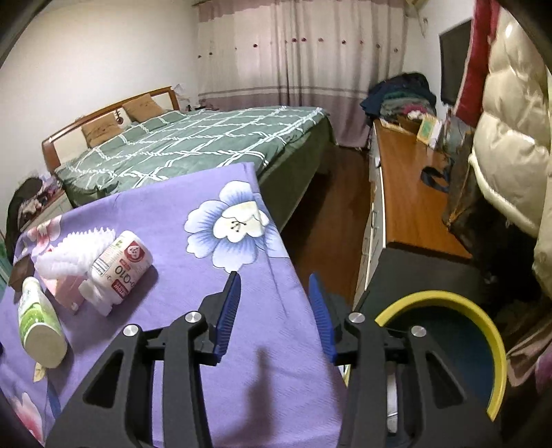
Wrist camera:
From the look of it, the spot at pixel x=321, y=175 is 2.02 m from the camera.
The range from the camera to the spot at pixel x=375, y=101 is 1.64 m.
In this image, the depth of the spot at pixel x=347, y=360 is roughly 0.06 m.
